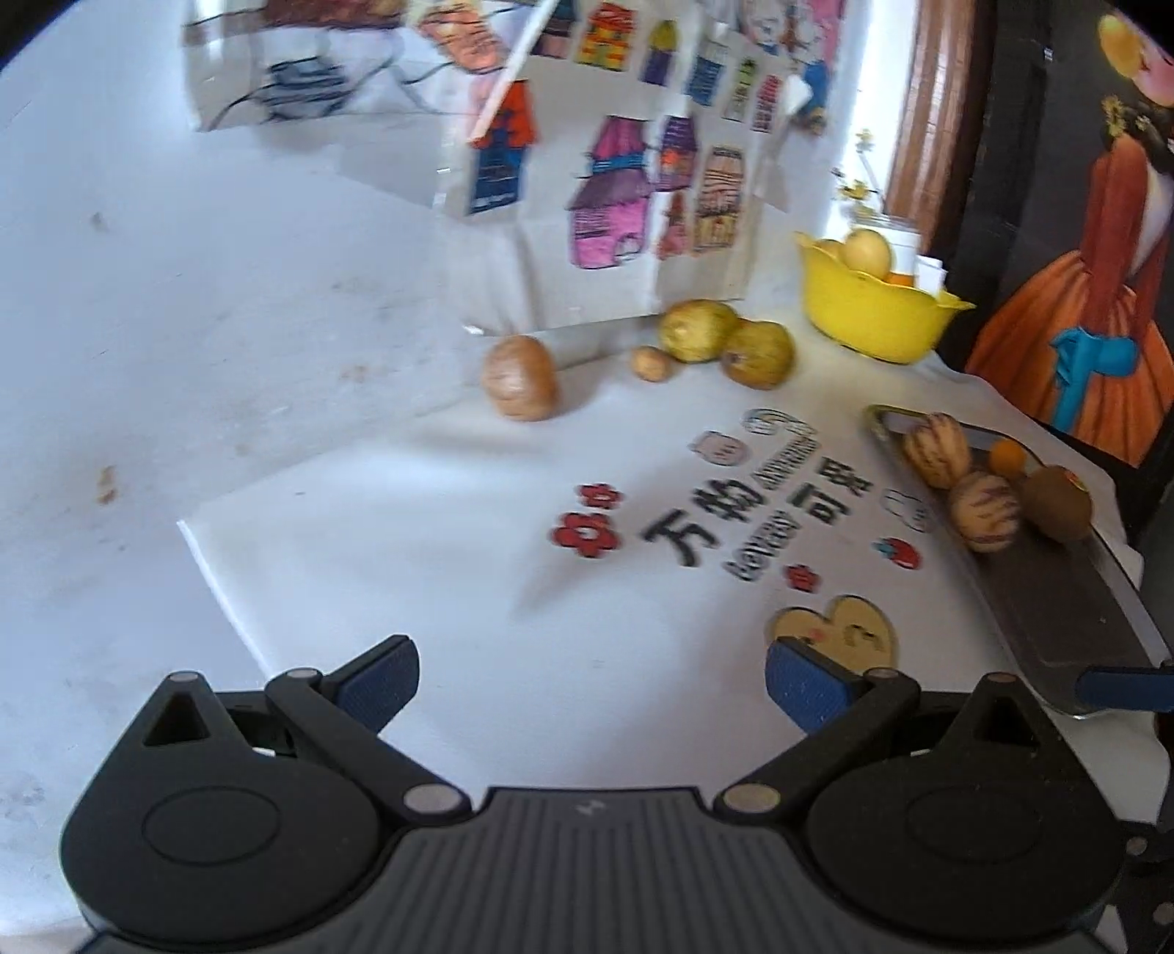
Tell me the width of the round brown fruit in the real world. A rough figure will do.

approximately 4 cm

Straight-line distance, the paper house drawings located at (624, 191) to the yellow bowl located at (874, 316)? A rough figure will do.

approximately 31 cm

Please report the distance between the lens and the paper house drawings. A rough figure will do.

approximately 33 cm

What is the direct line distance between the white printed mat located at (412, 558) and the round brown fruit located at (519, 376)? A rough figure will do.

approximately 12 cm

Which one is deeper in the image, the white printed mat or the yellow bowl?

the yellow bowl

